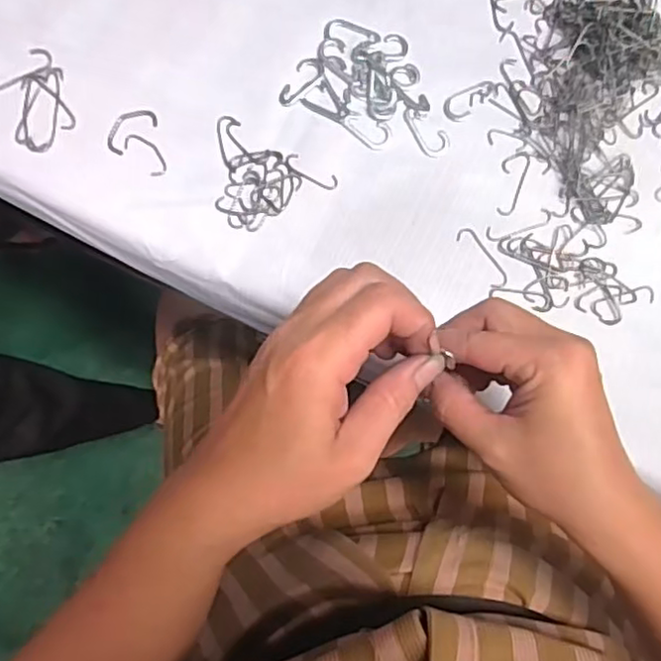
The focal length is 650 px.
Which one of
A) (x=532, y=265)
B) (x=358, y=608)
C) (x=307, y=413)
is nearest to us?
(x=307, y=413)

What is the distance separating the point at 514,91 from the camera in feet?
1.351

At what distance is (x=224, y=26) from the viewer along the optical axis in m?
0.423

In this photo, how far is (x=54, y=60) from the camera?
16.58 inches

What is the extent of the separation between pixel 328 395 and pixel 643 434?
0.244 m

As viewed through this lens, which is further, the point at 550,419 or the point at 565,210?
the point at 565,210

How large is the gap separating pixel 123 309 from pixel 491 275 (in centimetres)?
84.0

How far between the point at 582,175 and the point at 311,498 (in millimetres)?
277

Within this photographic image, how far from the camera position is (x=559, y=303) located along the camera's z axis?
39.5cm

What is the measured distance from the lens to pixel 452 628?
26.3 centimetres

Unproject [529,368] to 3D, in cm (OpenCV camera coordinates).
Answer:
(8.5, 1.6, 26.8)

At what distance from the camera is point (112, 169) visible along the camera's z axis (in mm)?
413

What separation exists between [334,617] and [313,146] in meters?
0.278

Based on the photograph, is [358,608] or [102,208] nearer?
[358,608]

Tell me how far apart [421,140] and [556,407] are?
21.7 centimetres

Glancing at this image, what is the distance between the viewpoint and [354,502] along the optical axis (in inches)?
18.31

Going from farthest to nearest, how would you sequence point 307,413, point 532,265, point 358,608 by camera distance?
point 532,265, point 358,608, point 307,413

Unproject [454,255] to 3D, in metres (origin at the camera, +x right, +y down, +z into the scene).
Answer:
(0.079, -0.048, 0.402)

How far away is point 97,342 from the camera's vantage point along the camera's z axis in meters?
1.136

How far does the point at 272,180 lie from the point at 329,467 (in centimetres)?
21.7

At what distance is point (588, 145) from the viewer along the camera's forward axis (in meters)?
0.402

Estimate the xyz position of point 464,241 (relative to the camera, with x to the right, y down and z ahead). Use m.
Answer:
(0.085, -0.056, 0.402)

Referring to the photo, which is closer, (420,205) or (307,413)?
(307,413)
